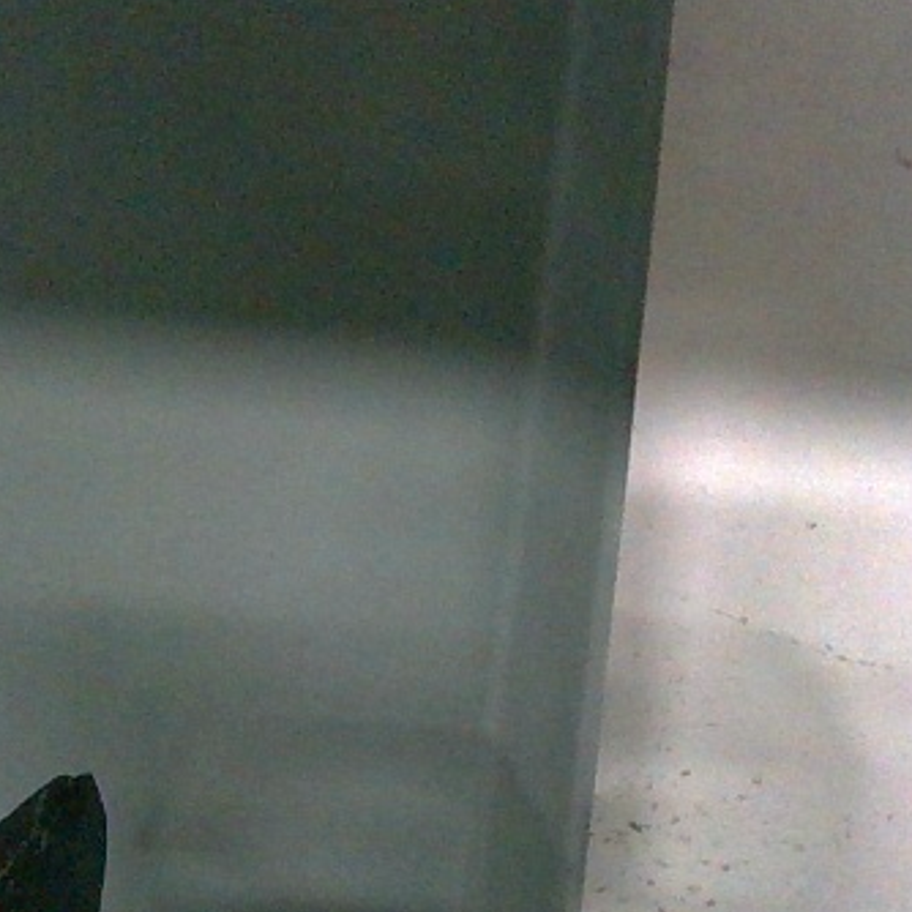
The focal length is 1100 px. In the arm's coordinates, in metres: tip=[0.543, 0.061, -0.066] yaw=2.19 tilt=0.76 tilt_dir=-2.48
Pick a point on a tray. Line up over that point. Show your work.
Tray: at (39, 430)
Going straight down, the gripper lands at: (531, 804)
Error right in the picture: about -0.052 m
Error up in the picture: about 0.038 m
Picture right, in the arm's axes = (cos(yaw), sin(yaw)) = (cos(2.19), sin(2.19)) = (-0.580, 0.814)
Picture up, in the arm's axes = (-sin(yaw), cos(yaw)) = (-0.814, -0.580)
Move = error right * picture right + error up * picture up = -0.052 * (-0.580, 0.814) + 0.038 * (-0.814, -0.580) = (-0.001, -0.064) m
Target = tip + move = (0.543, 0.061) + (-0.001, -0.064) = (0.542, -0.003) m
Distance to move = sqrt((-0.001)^2 + (-0.064)^2) = 0.064 m
Lined up already (within 0.02 m)? 0.064 >= 0.02, so no
